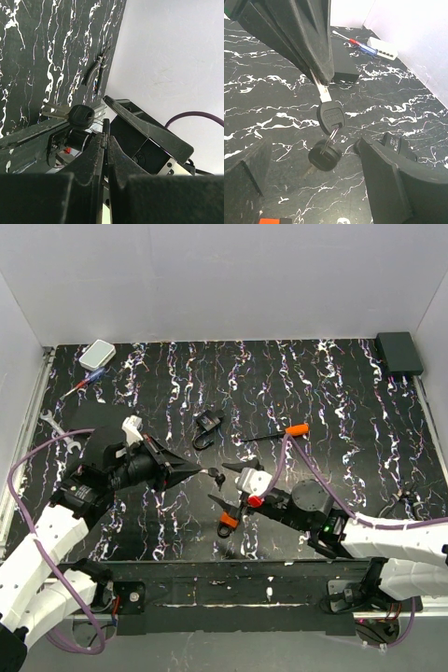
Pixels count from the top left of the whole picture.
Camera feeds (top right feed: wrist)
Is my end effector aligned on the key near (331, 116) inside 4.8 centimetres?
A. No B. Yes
B
